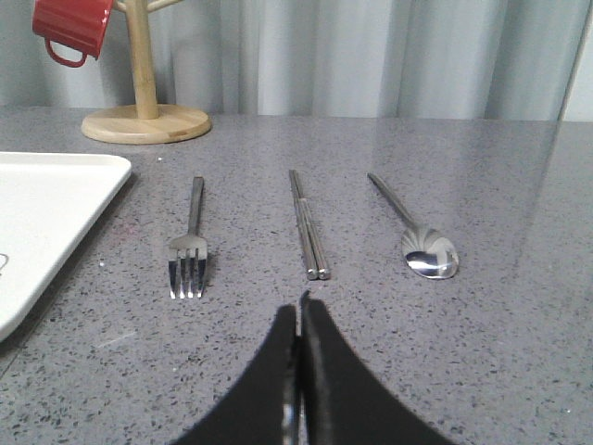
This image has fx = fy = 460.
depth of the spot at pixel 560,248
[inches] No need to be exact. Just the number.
13
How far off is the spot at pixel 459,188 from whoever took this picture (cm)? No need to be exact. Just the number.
43
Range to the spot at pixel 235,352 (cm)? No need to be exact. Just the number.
23
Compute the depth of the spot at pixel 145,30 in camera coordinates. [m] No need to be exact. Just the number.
0.51
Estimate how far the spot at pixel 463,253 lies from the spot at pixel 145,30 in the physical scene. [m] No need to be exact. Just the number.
0.41
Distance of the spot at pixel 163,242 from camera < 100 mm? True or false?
false
